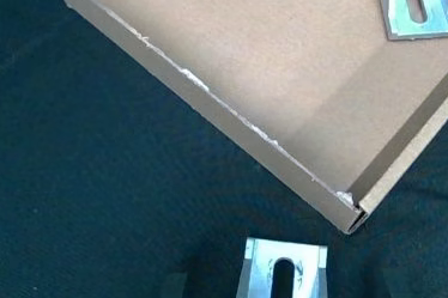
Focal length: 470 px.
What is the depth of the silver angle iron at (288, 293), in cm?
18.0
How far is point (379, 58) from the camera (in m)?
0.245
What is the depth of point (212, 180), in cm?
22.3
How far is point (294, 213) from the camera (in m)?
0.215
